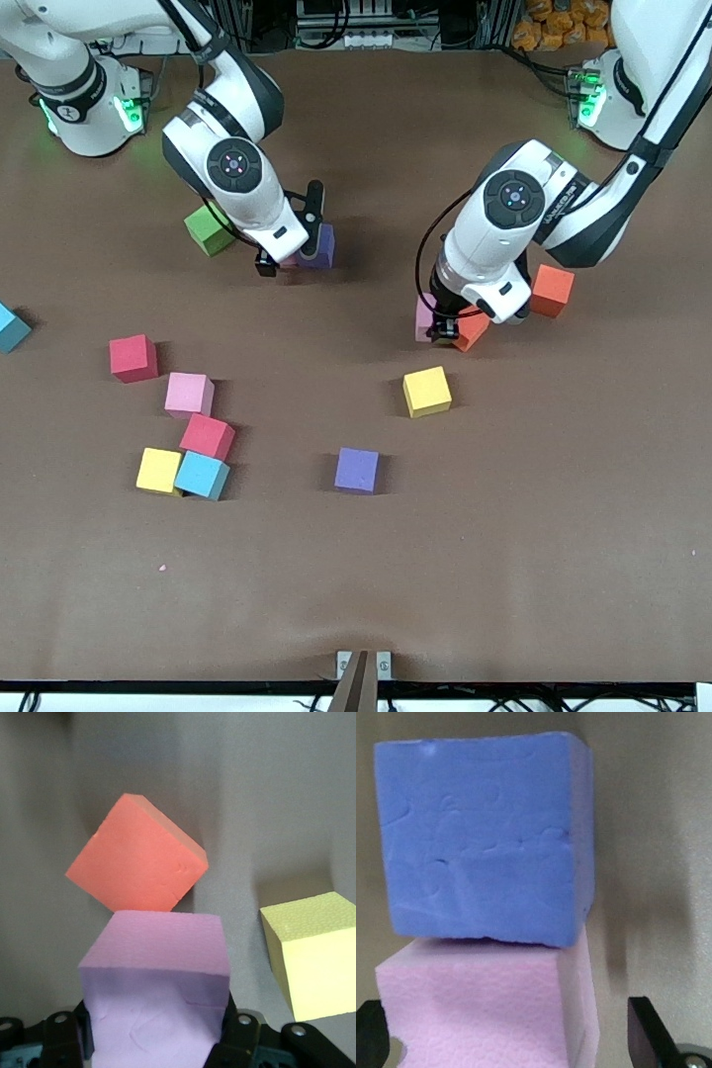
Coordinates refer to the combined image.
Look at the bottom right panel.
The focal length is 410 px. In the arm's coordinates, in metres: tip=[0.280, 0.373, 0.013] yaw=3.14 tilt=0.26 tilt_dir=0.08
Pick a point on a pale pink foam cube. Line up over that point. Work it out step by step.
Pale pink foam cube: at (486, 1028)
Going straight down, the gripper lands at: (508, 1003)
Gap right in the picture ≈ 0.006 m, after correcting for the viewing angle (in raw pixels, the point is left of the landing spot)
Gap up in the picture ≈ 0.013 m, after correcting for the viewing angle (in raw pixels, the point is below the landing spot)
Picture right, in the arm's axes = (cos(yaw), sin(yaw)) = (cos(3.14), sin(3.14)) = (-1.000, 0.002)
Picture up, in the arm's axes = (-sin(yaw), cos(yaw)) = (-0.002, -1.000)
Move = gap right × picture right + gap up × picture up = 0.006 × (-1.000, 0.002) + 0.013 × (-0.002, -1.000) = (-0.006, -0.013) m
Goal = tip + move = (0.280, 0.373) + (-0.006, -0.013) = (0.274, 0.360) m
Length of the move = √((-0.006)² + (-0.013)²) = 0.014 m
Already lined up (within 0.02 m)? 0.014 < 0.02, so yes
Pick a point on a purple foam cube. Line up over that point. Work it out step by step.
Purple foam cube: at (480, 848)
Going straight down, the gripper lands at: (508, 1003)
Gap right in the picture ≈ 0.006 m, after correcting for the viewing angle (in raw pixels, the point is left of the landing spot)
Gap up in the picture ≈ 0.068 m
Picture right, in the arm's axes = (cos(yaw), sin(yaw)) = (cos(3.14), sin(3.14)) = (-1.000, 0.002)
Picture up, in the arm's axes = (-sin(yaw), cos(yaw)) = (-0.002, -1.000)
Move = gap right × picture right + gap up × picture up = 0.006 × (-1.000, 0.002) + 0.068 × (-0.002, -1.000) = (-0.006, -0.068) m
Goal = tip + move = (0.280, 0.373) + (-0.006, -0.068) = (0.274, 0.305) m
Length of the move = √((-0.006)² + (-0.068)²) = 0.068 m
Already lined up (within 0.02 m)? 0.068 ≥ 0.02, so no
